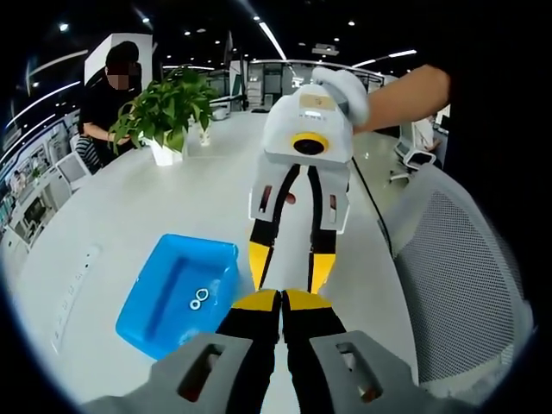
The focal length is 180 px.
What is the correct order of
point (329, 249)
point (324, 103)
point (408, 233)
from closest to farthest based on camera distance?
point (324, 103) < point (329, 249) < point (408, 233)

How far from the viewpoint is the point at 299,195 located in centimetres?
40.8

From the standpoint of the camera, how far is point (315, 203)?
172mm

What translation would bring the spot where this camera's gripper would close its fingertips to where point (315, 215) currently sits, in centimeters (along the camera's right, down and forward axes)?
(3.0, -5.2, 5.4)

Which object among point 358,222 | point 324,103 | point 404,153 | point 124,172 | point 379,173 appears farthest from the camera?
point 379,173

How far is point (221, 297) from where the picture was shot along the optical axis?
0.175m

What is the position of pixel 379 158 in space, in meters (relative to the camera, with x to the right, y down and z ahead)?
(1.728, -0.862, 2.735)

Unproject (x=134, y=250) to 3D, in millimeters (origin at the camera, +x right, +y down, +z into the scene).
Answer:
(-274, 80, 258)

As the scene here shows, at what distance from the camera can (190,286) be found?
22.0 cm

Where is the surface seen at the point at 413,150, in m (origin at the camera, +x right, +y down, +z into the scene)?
(1.506, -0.650, 1.577)

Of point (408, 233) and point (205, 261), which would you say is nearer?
point (205, 261)

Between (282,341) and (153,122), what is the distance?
1.930ft

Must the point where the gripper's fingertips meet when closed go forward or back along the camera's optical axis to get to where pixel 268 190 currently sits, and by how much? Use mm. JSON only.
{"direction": "forward", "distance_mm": 58}

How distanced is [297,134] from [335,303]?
0.209 m

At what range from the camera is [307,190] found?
426 mm

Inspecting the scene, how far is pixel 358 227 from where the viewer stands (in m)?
0.326

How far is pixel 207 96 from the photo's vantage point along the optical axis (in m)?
0.463

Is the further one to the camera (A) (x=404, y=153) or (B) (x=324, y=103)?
(A) (x=404, y=153)

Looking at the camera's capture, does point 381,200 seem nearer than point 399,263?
No

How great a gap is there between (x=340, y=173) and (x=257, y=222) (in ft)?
0.302

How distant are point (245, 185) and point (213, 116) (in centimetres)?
100.6

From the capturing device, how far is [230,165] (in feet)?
1.750

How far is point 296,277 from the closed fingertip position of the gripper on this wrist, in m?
0.137

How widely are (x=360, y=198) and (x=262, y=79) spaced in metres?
5.891

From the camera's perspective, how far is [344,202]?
16.6cm

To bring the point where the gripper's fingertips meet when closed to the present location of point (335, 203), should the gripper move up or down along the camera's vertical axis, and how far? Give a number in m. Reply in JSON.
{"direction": "up", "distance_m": 0.063}

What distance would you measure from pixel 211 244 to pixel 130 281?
0.174m
